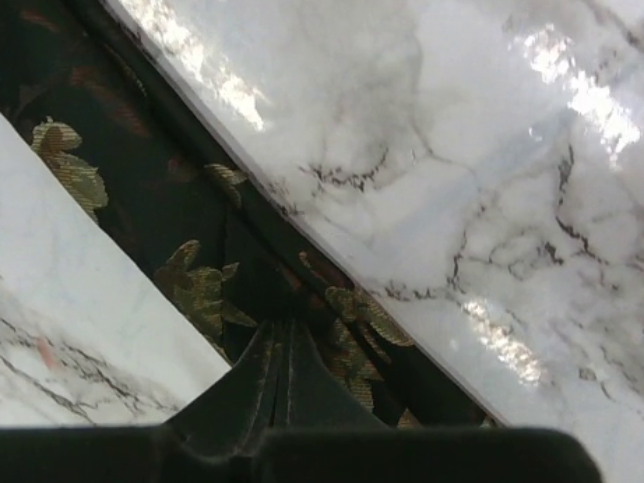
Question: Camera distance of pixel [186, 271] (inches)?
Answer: About 6 in.

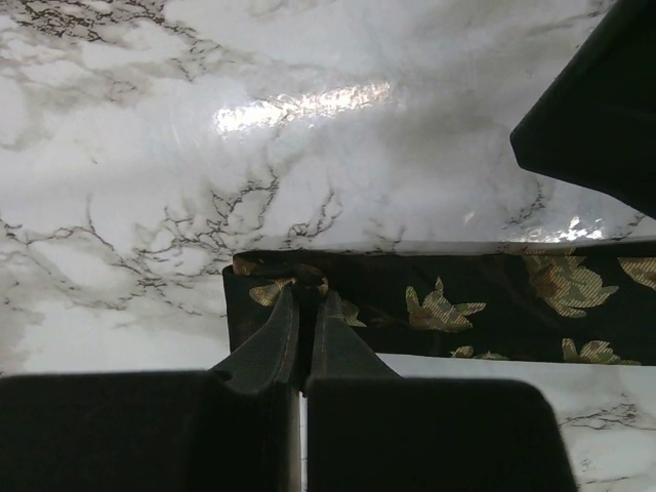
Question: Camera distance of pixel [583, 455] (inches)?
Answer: About 7 in.

